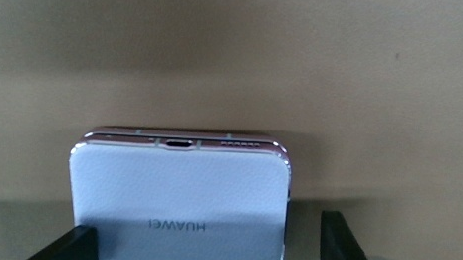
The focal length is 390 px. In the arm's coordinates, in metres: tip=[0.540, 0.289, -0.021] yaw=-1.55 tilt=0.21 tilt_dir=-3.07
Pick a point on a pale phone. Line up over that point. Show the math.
Pale phone: pixel (185, 206)
Where the gripper would land: (207, 220)
Offset right in the picture ≈ -0.005 m
Offset up in the picture ≈ 0.027 m
Picture right, in the arm's axes = (cos(yaw), sin(yaw)) = (cos(-1.55), sin(-1.55)) = (0.021, -1.000)
Picture up, in the arm's axes = (-sin(yaw), cos(yaw)) = (1.000, 0.021)
Move = offset right × picture right + offset up × picture up = -0.005 × (0.021, -1.000) + 0.027 × (1.000, 0.021) = (0.027, 0.006) m
Target = tip + move = (0.540, 0.289) + (0.027, 0.006) = (0.567, 0.295) m
Length of the move = √(0.027² + 0.006²) = 0.028 m
Lined up already (within 0.02 m)? 0.028 ≥ 0.02, so no
